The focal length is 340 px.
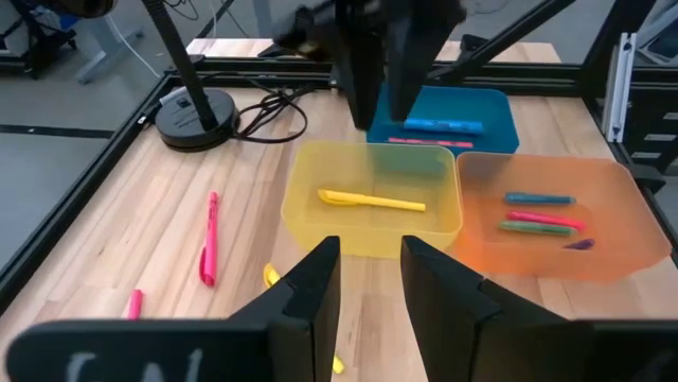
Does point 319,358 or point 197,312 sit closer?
point 319,358

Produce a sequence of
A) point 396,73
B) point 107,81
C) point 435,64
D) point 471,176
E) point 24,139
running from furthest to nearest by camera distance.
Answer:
point 107,81, point 24,139, point 435,64, point 471,176, point 396,73

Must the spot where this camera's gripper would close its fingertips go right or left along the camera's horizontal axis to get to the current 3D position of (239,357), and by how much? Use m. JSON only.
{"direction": "left", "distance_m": 0.021}

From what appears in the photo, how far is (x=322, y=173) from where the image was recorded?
45.1 cm

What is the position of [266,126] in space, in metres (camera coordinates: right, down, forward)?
(-0.121, -0.108, 0.549)

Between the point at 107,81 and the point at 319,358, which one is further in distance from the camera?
the point at 107,81

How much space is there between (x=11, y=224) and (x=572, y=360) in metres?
2.157

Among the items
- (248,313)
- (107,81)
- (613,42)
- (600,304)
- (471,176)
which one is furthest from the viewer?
(107,81)

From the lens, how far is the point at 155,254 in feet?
1.344

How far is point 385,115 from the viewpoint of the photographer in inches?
20.01

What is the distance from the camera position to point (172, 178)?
488mm

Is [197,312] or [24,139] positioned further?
[24,139]

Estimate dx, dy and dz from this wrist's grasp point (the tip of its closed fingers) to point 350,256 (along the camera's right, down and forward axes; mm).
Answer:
(-1, 52, 286)

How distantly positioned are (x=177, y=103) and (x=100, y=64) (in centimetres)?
248.3

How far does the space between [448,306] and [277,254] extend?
349 mm

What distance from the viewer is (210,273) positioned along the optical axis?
37.8 cm

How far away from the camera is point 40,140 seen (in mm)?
1938

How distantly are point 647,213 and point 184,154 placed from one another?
1.897 feet

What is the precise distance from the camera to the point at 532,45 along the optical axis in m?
0.688

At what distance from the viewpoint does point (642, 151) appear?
624 millimetres

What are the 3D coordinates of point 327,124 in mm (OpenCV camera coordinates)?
(-22, -111, 550)

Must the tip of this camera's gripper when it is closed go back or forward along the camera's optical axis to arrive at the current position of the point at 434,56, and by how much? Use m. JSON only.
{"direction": "forward", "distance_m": 0.103}

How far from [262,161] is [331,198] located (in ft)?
0.427

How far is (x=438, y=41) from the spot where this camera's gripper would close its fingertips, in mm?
161

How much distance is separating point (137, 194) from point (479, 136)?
49.1 cm

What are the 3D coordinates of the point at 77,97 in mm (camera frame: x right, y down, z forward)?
(-1723, -634, 2214)

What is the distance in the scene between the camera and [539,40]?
2.366 meters
